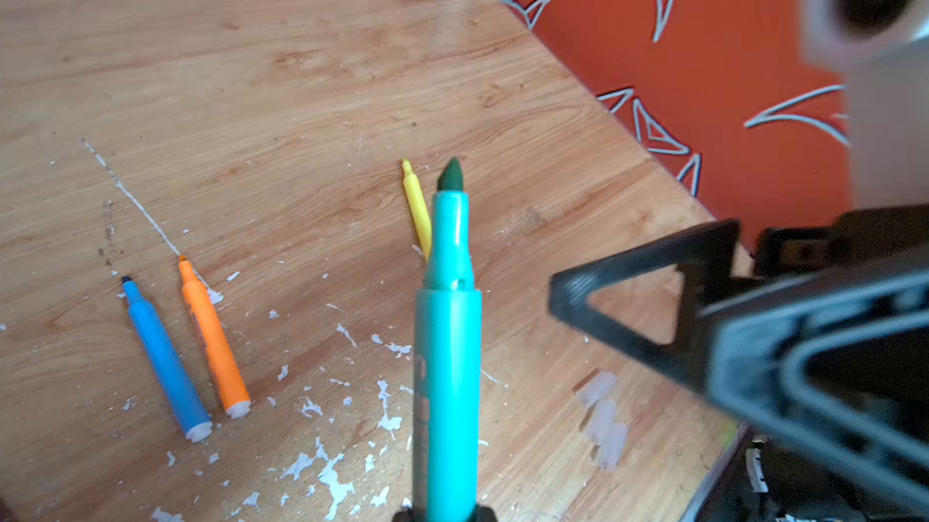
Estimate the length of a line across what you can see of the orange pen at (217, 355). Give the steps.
Physical span ≈ 12.1 cm
Edges: (179, 259), (242, 416)
Span in the image = √((242 - 179)² + (416 - 259)²) = 169 px
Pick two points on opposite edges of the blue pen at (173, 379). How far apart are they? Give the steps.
Physical span ≈ 12.3 cm
Edges: (123, 278), (203, 439)
Span in the image = √((203 - 123)² + (439 - 278)²) = 180 px
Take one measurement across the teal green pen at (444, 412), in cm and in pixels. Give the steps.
Physical span ≈ 1.4 cm
Edges: (413, 412), (478, 414)
Span in the image = √((478 - 413)² + (414 - 412)²) = 65 px
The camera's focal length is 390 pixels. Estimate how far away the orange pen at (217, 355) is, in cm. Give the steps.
Distance = focal length × physical span / span in the image = 390 × 12.1 / 169 = 27.9 cm
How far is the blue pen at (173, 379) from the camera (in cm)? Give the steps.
Distance = focal length × physical span / span in the image = 390 × 12.3 / 180 = 26.6 cm
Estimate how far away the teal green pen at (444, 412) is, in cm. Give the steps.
Distance = focal length × physical span / span in the image = 390 × 1.4 / 65 = 8.4 cm
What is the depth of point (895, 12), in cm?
10.2
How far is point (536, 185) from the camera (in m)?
0.439
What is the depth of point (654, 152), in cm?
60.2
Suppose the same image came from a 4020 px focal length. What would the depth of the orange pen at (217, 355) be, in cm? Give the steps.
Distance = focal length × physical span / span in the image = 4020 × 12.1 / 169 = 287.8 cm
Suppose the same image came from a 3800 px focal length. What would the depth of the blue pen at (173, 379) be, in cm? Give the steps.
Distance = focal length × physical span / span in the image = 3800 × 12.3 / 180 = 259.7 cm
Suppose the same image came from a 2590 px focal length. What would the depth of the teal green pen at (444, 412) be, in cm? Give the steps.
Distance = focal length × physical span / span in the image = 2590 × 1.4 / 65 = 55.8 cm
